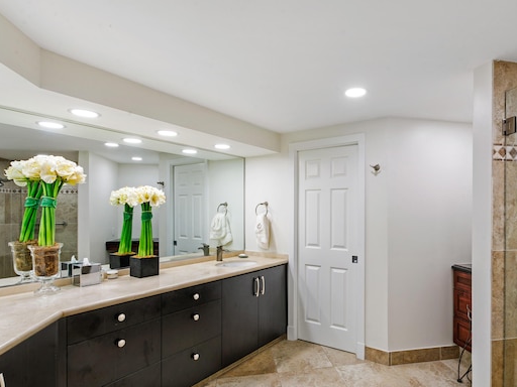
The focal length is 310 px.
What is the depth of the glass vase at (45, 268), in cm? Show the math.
Opposite edges: (45, 246), (50, 294)
Actual size ~ 29.7 cm
Size in pixels = sqrt((50 - 45)**2 + (294 - 246)**2) = 48 px
Depth = focal length * actual size / size in pixels = 310 * 29.7 / 48 = 191.8 cm
